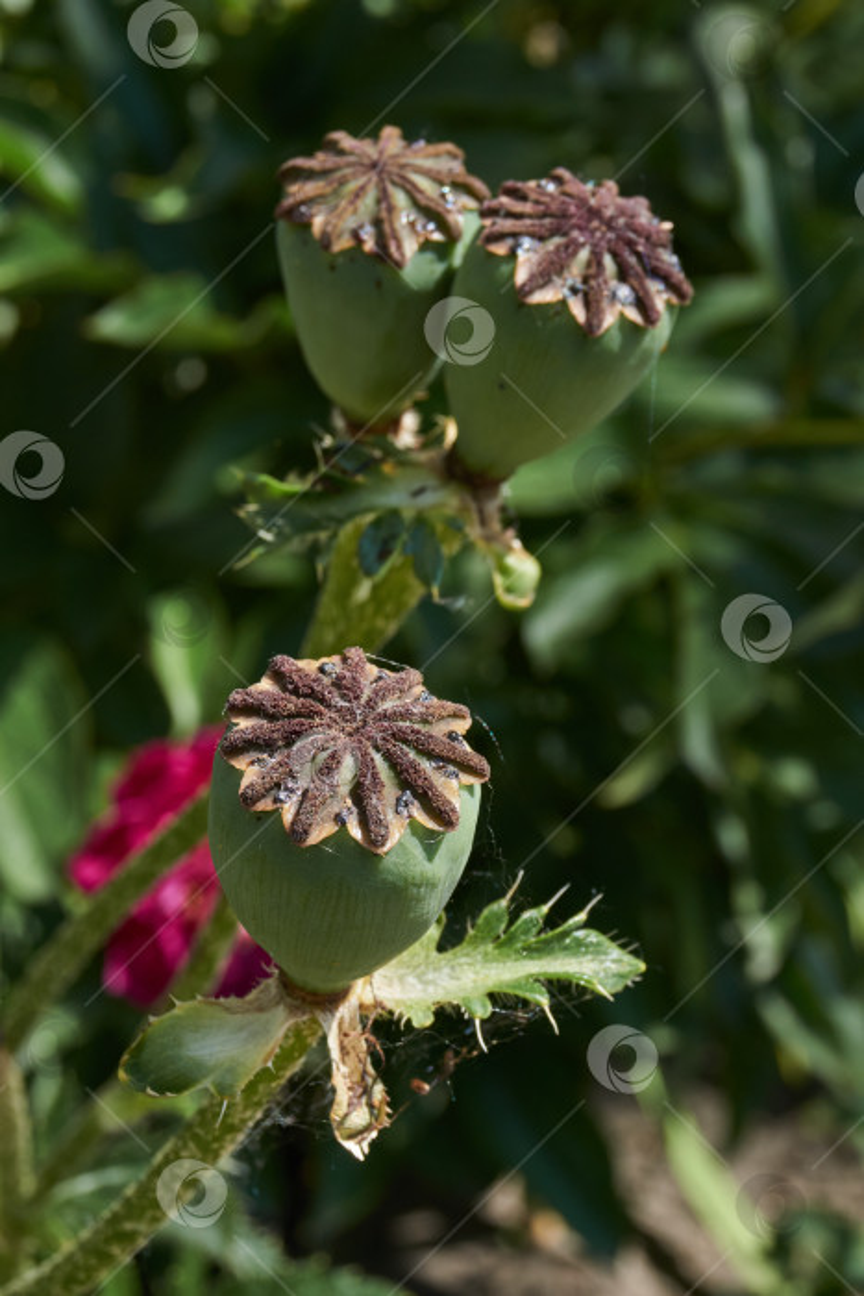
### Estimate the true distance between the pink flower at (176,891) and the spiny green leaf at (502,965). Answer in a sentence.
That's roughly 12.5cm.

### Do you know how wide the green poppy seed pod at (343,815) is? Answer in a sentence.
It measures about 2.4cm.

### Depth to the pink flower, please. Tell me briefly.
35.6cm, roughly.

